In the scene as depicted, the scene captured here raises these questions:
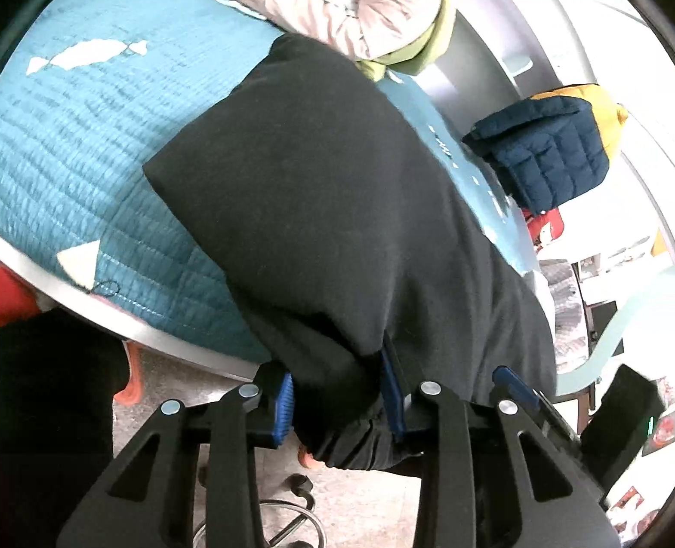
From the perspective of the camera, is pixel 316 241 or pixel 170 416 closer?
pixel 170 416

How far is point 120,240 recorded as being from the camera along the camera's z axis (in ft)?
0.399

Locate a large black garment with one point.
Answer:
(331, 190)

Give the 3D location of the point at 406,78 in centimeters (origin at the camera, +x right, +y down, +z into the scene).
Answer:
(26.9, -76.9, 79.5)

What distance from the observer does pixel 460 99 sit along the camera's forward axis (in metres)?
0.885

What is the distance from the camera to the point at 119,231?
0.122m

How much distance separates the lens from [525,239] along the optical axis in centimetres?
108.8

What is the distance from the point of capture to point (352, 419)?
0.099 m

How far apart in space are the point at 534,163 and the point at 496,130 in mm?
245

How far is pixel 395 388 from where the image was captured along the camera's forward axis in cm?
7.8

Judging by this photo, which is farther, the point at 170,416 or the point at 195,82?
the point at 195,82

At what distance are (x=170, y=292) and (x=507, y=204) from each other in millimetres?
1516

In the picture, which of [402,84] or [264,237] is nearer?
[264,237]

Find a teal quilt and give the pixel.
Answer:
(81,147)

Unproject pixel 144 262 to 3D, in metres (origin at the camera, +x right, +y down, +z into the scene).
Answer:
(-0.121, -0.007, 0.133)

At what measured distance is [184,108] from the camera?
0.563 ft

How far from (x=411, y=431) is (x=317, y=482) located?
73.4 centimetres

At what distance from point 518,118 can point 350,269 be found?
3.291 ft

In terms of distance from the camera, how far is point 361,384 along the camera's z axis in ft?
0.337
